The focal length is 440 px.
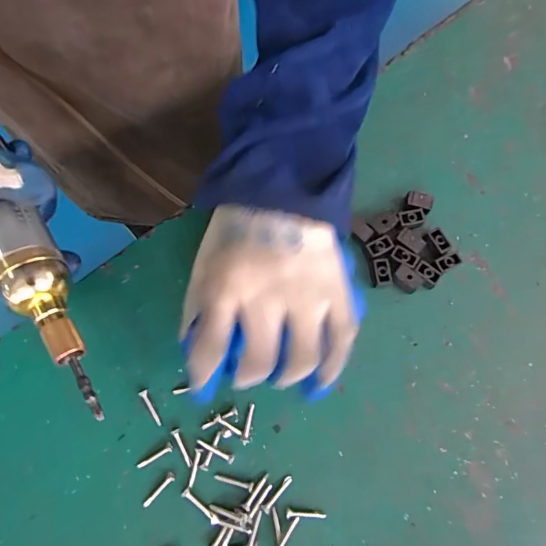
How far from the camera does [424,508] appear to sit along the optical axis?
0.27m

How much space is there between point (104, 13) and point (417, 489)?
0.48 meters

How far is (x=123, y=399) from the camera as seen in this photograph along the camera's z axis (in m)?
0.28

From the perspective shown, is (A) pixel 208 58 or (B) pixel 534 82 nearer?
(B) pixel 534 82

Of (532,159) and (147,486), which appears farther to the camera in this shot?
(532,159)

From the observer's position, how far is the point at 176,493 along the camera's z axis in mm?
271

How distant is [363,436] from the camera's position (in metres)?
0.28

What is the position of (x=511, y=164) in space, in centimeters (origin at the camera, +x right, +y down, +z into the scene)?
(18.4, -8.4, 33.9)

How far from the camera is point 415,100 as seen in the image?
0.36 m

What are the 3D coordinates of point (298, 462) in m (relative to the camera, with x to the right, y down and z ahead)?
(0.016, 0.120, 0.278)

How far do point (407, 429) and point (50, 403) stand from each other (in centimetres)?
23.3

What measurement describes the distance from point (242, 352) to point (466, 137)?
0.830ft

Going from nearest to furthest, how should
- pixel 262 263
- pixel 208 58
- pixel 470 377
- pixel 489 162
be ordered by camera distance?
1. pixel 262 263
2. pixel 470 377
3. pixel 489 162
4. pixel 208 58

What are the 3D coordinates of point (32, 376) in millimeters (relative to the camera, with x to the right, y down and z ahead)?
(-159, 68, 290)

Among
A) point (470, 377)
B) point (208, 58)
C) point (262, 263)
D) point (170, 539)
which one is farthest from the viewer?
point (208, 58)

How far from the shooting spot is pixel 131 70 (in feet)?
1.62

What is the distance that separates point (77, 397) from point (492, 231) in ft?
1.03

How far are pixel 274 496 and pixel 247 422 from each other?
47 mm

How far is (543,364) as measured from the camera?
0.985 feet

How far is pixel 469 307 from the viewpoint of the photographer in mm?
310

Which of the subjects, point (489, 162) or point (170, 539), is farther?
point (489, 162)

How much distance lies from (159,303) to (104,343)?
44mm

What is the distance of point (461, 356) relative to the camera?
0.30m
